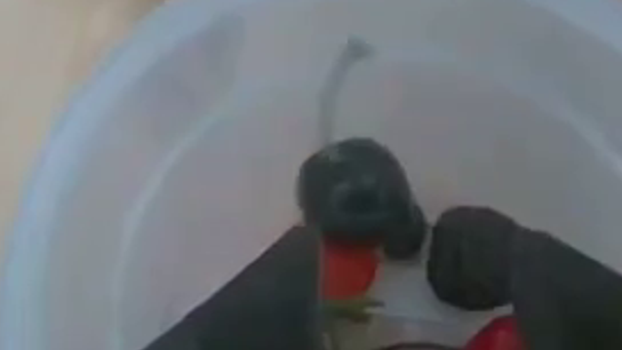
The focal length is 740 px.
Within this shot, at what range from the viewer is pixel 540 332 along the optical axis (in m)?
0.10

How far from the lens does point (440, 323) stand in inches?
5.90

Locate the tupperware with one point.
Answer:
(394, 94)

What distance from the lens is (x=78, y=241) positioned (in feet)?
0.36

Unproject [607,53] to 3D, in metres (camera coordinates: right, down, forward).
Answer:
(0.046, -0.019, 0.111)

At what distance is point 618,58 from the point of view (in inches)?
4.33

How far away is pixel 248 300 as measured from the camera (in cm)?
8.3

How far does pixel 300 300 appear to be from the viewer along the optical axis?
8.9 cm

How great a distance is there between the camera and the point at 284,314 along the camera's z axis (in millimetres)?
81

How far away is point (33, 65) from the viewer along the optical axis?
211mm
